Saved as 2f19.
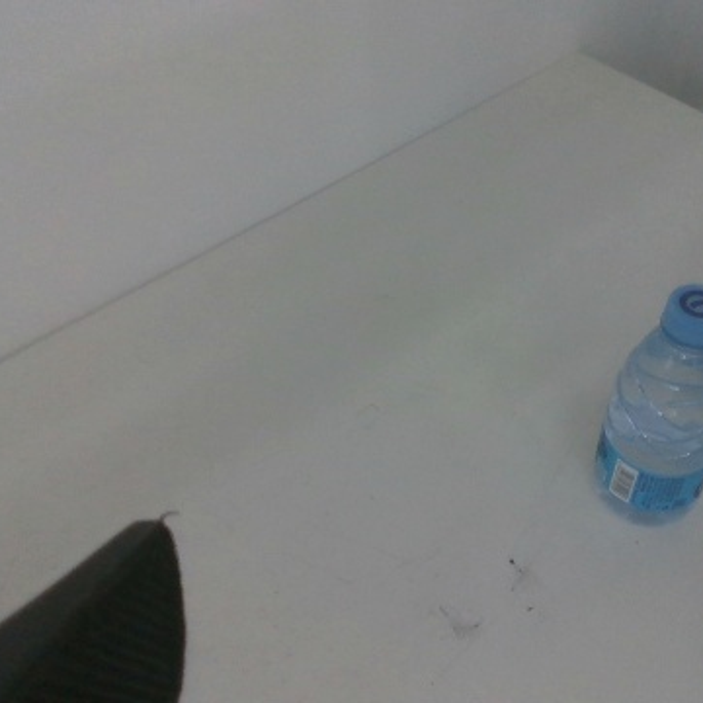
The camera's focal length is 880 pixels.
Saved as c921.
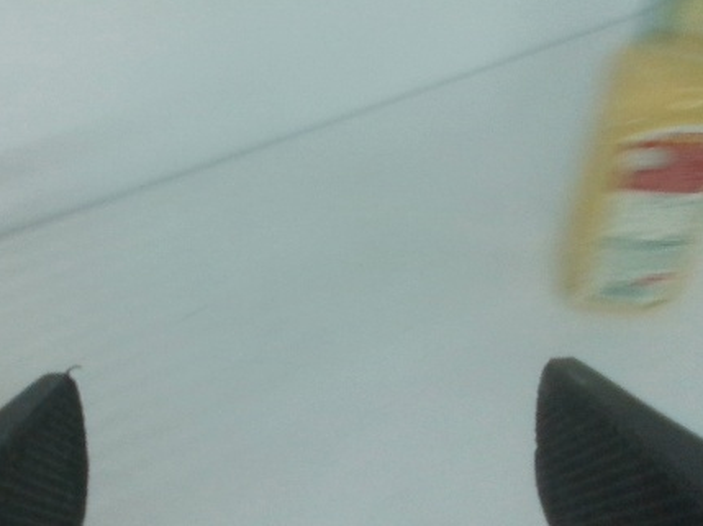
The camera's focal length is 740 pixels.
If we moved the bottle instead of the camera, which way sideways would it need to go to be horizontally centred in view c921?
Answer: Left
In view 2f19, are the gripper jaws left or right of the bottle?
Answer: Left
